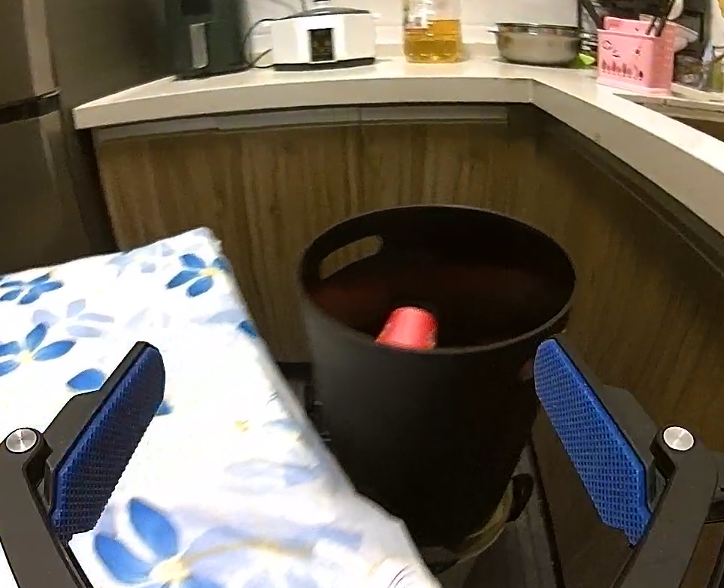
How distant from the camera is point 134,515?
0.240 metres

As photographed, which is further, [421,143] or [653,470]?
[421,143]

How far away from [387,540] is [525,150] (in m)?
0.800

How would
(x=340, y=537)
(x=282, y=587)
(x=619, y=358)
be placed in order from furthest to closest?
(x=619, y=358) → (x=340, y=537) → (x=282, y=587)

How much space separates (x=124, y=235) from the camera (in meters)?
1.005

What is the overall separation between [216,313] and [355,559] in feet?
0.957

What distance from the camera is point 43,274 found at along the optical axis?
0.515 meters

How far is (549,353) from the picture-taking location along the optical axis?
11.1cm

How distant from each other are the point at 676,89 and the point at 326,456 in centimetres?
96.2

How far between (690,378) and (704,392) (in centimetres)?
2.8

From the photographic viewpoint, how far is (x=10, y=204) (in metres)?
0.824

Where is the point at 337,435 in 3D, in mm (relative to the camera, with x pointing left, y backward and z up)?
(20, -370, -119)

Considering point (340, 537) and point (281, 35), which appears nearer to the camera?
point (340, 537)

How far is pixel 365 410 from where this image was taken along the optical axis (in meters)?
0.320

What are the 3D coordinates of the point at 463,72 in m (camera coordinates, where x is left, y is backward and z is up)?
(-0.209, -0.826, 0.437)

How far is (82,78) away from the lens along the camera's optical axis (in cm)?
82.3

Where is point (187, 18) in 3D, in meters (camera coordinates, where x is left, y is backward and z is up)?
(0.461, -0.974, 0.704)

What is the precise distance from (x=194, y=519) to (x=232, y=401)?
11.6 cm

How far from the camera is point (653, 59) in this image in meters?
0.607

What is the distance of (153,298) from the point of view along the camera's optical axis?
0.471 metres

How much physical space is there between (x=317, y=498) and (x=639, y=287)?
433 mm

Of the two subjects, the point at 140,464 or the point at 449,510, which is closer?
the point at 140,464

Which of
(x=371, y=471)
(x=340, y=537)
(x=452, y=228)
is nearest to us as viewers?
(x=340, y=537)
